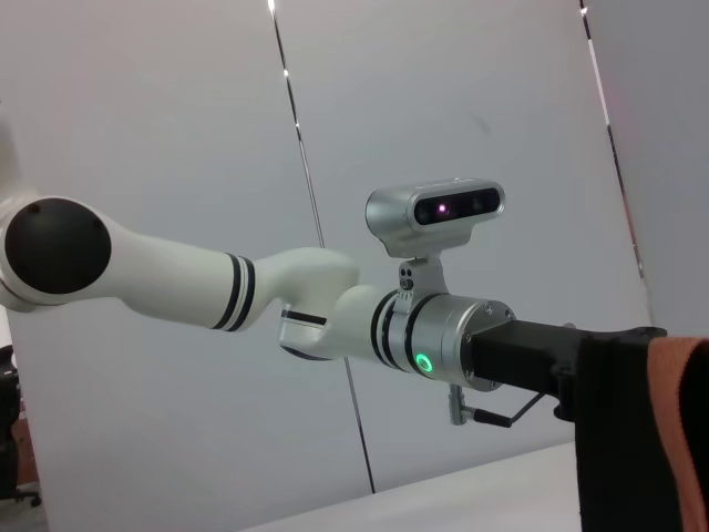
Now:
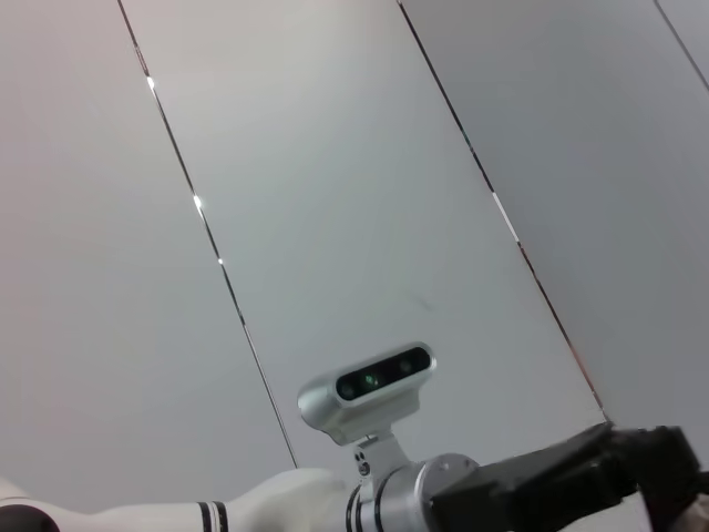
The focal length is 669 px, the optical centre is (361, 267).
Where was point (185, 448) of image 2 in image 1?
[221, 221]
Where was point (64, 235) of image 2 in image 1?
out of view
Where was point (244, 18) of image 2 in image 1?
out of view
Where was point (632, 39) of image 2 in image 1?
out of view
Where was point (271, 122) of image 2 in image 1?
out of view
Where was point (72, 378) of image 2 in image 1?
[117, 130]
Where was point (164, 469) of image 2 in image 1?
[198, 236]
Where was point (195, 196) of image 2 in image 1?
out of view
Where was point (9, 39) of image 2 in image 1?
out of view
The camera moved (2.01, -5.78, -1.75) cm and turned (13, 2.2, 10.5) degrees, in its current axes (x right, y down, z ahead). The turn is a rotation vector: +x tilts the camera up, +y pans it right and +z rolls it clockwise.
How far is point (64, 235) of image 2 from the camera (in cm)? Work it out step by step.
In image 1: out of view, so can't triangulate
Depth ≈ 88.6 cm
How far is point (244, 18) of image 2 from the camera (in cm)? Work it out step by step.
In image 1: out of view, so can't triangulate
Depth ≈ 102.7 cm
